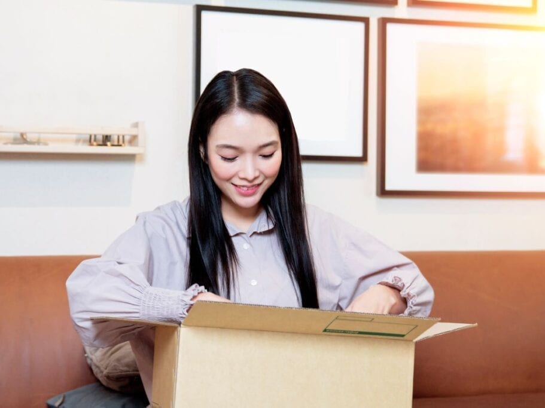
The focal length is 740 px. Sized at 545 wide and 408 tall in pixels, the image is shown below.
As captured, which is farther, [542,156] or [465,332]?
[542,156]

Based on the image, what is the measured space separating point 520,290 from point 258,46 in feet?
3.58

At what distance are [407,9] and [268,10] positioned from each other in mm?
476

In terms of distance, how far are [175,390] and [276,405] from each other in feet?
0.49

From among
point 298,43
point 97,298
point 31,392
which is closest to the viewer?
point 97,298

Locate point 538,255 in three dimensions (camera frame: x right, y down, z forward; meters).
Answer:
(0.84, 0.16, 2.34)

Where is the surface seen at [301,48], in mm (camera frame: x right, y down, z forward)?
(92, -487, 2326)

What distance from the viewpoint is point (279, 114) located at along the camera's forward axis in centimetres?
160

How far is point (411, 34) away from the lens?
7.92 feet

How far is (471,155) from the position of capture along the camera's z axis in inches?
97.4

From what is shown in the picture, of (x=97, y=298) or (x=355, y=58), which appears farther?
(x=355, y=58)

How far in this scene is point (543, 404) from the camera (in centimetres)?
199

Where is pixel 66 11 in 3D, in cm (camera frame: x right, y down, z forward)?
(-60, -56, 216)

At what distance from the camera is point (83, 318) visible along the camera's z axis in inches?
52.7

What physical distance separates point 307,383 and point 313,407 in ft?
0.12

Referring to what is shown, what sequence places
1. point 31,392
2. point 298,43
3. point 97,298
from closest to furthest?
1. point 97,298
2. point 31,392
3. point 298,43

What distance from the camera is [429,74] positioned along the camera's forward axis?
96.0 inches

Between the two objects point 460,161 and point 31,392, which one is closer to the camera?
point 31,392

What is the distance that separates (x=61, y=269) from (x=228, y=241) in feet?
1.94

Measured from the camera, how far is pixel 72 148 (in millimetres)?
2084

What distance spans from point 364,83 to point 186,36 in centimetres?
58

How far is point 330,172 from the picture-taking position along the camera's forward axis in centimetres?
237

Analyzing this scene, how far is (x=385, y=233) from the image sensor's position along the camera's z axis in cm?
241
